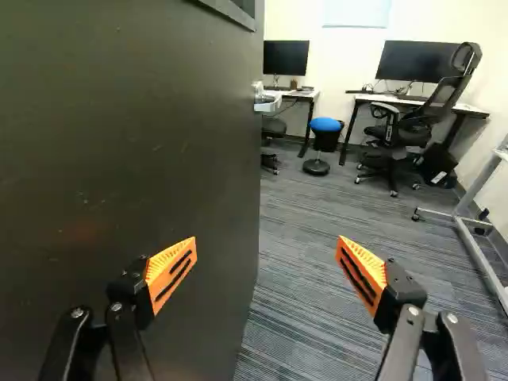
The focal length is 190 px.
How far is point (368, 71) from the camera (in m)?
2.325
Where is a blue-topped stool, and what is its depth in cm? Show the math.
Position in the image: (327, 128)
Edges: (310, 174), (329, 117)
Apparent size = sqrt((329 - 310)^2 + (174 - 117)^2) = 60 px
Physical size: about 62.3 cm
Depth = focal length * physical size / apparent size = 190 * 62.3 / 60 = 197.3 cm
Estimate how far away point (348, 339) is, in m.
0.913
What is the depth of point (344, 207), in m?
1.756
